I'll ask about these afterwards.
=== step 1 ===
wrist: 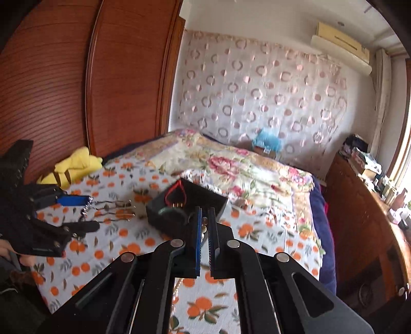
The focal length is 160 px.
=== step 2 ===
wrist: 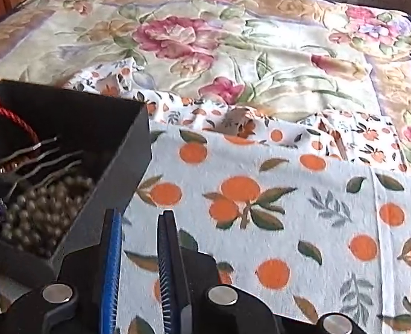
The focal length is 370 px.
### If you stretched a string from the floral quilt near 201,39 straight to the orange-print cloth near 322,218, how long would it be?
33.9 inches.

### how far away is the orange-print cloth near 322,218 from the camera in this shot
9.8 inches.

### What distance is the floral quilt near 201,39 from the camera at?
39.7 inches.

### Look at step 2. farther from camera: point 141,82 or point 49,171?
Point 141,82.

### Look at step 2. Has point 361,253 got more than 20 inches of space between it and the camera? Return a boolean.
False

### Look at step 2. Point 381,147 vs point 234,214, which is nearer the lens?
Point 234,214.

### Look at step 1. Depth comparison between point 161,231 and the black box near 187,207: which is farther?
The black box near 187,207.

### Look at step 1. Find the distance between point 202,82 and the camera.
76.4 inches.

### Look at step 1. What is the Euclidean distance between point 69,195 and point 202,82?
86.1 inches.

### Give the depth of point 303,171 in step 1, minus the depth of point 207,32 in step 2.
8.8 inches.

